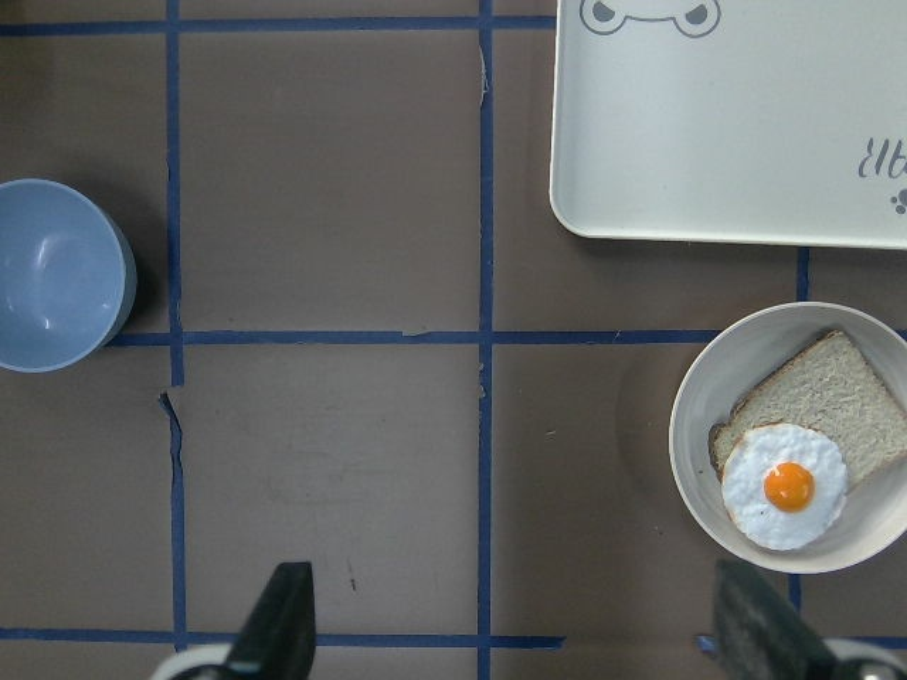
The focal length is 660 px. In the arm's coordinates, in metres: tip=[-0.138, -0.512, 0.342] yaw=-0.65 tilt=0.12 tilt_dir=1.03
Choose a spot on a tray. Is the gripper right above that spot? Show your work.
Tray: pixel (734, 121)
Spot straight below the gripper: (484, 421)
Gap right in the image ≈ 0.192 m
Gap up in the image ≈ 0.223 m
Image right, in the arm's axes = (cos(yaw), sin(yaw)) = (cos(-0.65), sin(-0.65)) = (0.796, -0.605)
Image up, in the arm's axes = (-sin(yaw), cos(yaw)) = (0.605, 0.796)
Move = gap right * image right + gap up * image up = 0.192 * (0.796, -0.605) + 0.223 * (0.605, 0.796) = (0.288, 0.061) m
New position = tip + move = (-0.138, -0.512) + (0.288, 0.061) = (0.150, -0.451) m
Length of the move = sqrt(0.288^2 + 0.061^2) = 0.294 m
Lined up (within 0.02 m)? 0.294 >= 0.02, so no
